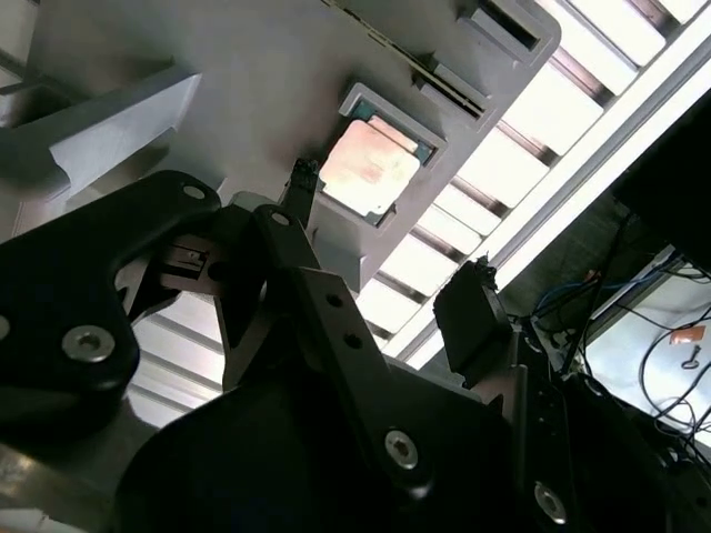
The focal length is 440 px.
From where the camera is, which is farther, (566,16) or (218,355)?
(218,355)

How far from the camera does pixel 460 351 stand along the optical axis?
5.20 inches

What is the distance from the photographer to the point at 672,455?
158.6 cm

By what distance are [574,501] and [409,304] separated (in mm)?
237

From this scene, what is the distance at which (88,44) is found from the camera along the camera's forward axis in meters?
0.215

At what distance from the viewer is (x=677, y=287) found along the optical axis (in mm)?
1136

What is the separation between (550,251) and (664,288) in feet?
0.965

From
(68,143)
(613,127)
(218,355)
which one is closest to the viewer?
(68,143)

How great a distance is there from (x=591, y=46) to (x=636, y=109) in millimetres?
45

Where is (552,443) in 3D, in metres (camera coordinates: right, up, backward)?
(0.037, -0.033, -0.080)

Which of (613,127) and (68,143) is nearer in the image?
(68,143)

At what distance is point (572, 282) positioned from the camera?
131.9 centimetres

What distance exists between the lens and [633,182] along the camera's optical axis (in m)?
1.106

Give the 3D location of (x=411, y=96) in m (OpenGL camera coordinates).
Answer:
(0.030, 0.086, -0.225)

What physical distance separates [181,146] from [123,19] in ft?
0.209

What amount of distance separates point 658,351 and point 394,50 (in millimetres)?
1426

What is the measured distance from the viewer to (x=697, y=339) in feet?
4.063

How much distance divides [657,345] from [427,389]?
1.466 m

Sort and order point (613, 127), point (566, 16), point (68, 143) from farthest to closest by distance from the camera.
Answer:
1. point (613, 127)
2. point (566, 16)
3. point (68, 143)

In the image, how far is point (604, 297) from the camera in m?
1.068

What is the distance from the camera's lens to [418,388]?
8.5 centimetres

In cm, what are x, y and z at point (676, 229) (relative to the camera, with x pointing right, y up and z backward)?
(69.8, 7.6, -94.4)
